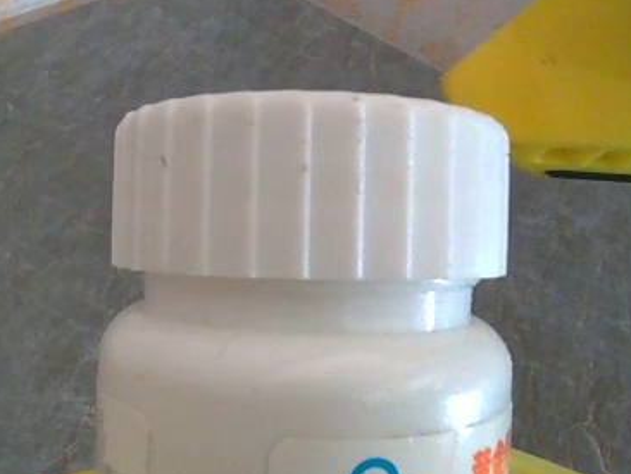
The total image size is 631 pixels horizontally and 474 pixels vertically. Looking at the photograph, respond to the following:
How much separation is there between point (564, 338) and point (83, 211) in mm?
332

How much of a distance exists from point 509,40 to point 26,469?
0.286 m

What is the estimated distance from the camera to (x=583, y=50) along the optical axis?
0.152 metres

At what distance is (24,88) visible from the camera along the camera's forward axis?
1.693 ft

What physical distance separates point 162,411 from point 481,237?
3.2cm

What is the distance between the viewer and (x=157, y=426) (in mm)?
55

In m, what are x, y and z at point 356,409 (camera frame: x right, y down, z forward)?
(0.003, 0.013, 0.053)

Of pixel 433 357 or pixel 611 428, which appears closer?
pixel 433 357

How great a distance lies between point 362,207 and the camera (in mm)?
54

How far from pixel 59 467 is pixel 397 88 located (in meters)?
0.460

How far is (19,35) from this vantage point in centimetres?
56.4

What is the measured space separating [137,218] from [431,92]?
2.064 feet

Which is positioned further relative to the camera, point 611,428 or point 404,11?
point 404,11

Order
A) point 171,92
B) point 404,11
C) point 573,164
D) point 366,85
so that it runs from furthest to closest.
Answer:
point 404,11 → point 366,85 → point 171,92 → point 573,164

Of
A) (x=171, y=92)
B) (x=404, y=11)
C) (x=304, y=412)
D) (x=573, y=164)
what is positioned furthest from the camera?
(x=404, y=11)

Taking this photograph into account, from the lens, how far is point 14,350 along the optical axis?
1.164 ft

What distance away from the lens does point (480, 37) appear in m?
0.739

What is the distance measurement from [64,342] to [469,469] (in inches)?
13.58

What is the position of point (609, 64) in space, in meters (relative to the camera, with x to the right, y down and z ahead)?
(0.065, -0.038, 0.152)

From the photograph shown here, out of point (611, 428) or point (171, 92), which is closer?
point (611, 428)

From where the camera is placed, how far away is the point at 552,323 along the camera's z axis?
470 millimetres

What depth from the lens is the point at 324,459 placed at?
0.173 ft

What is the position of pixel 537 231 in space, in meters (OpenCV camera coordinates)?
(0.174, -0.004, 0.539)
